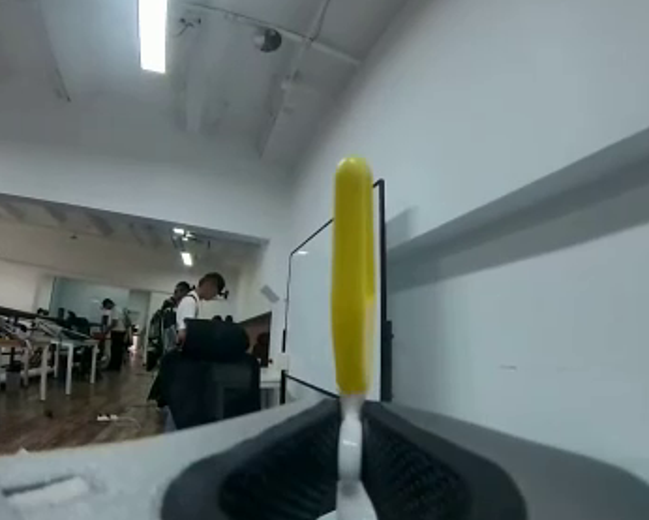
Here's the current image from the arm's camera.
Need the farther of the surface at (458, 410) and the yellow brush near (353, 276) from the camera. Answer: the surface at (458, 410)
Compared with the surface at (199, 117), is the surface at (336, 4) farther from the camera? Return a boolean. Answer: false
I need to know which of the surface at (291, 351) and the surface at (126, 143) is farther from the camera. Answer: the surface at (126, 143)
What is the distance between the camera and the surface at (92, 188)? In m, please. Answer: 2.64 m
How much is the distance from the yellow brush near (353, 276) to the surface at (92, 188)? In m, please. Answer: 3.69 m
